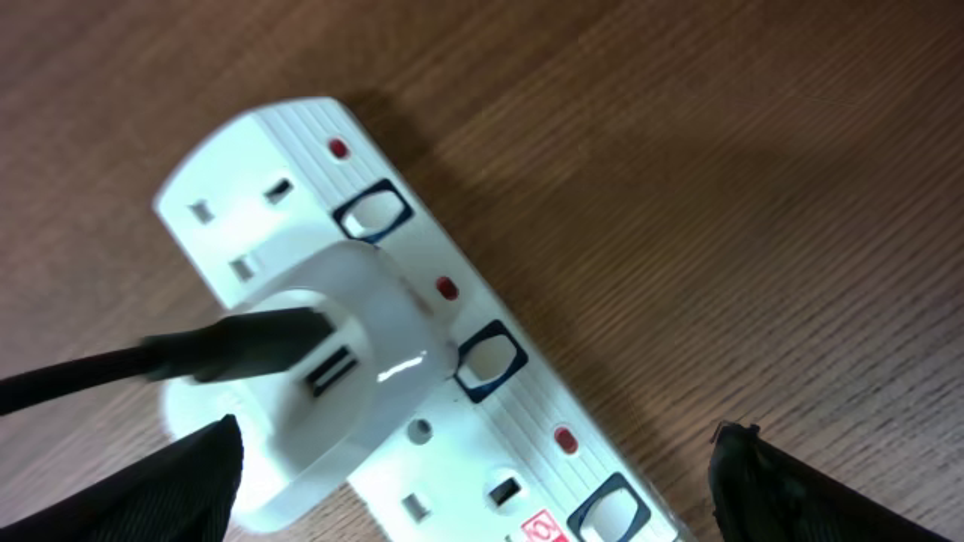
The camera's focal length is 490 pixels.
How far left/right, up/down and in/out from the fingertips is the socket strip @ <500, 467>? Answer in millimetres. -> 6 to the right, 33 down, 27 forward
